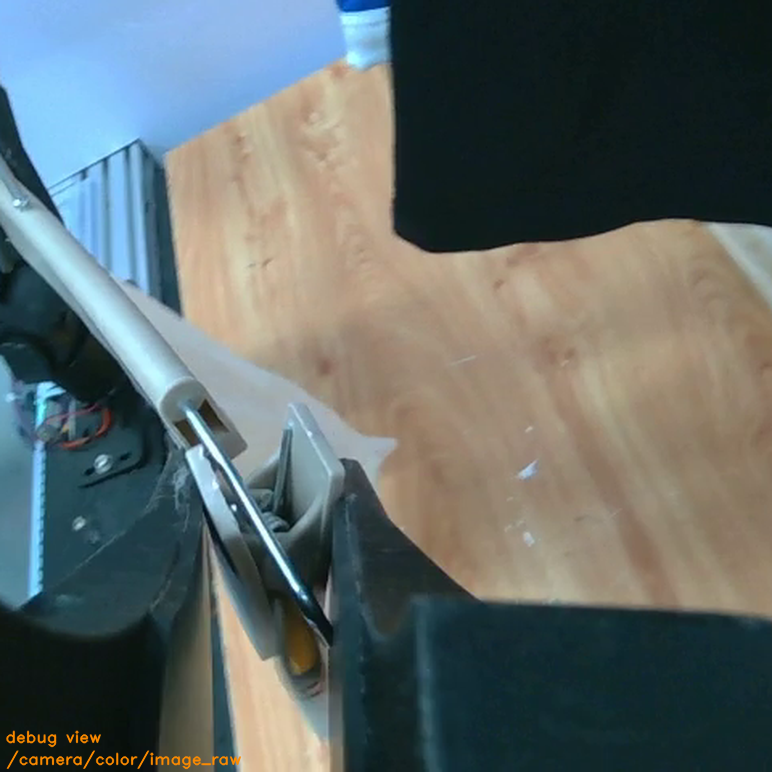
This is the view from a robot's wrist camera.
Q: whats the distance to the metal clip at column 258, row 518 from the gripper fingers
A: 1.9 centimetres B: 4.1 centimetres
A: B: 4.1 centimetres
